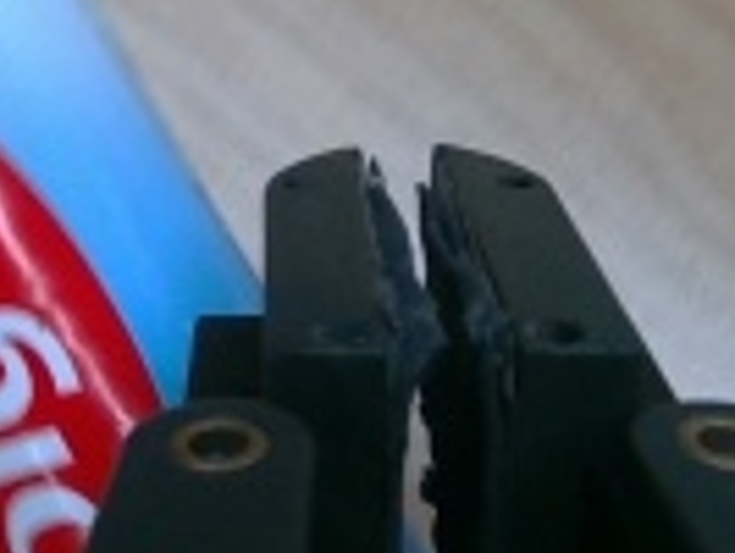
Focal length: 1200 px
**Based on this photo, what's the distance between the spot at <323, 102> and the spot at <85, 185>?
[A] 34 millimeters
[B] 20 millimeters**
[A]

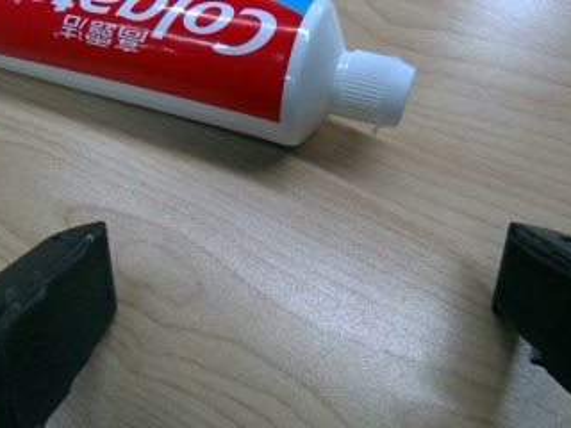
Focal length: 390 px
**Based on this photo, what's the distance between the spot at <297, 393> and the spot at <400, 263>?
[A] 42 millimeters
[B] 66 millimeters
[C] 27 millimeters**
[A]

